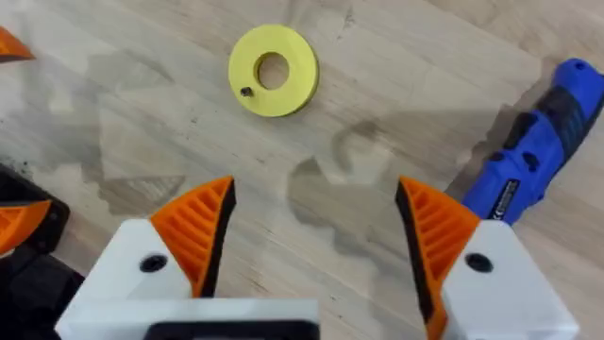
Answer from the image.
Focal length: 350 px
How wide is the yellow disc where the fingers would close on it? Roughly is fine. Answer: Probably around 9 centimeters.
Depth of the yellow disc from the viewer? Roughly is fine. Answer: The depth is 35 centimeters.
How far is the tiny dark screw from me, looking through this camera? Roughly is fine. Answer: I'd estimate 34 centimeters.
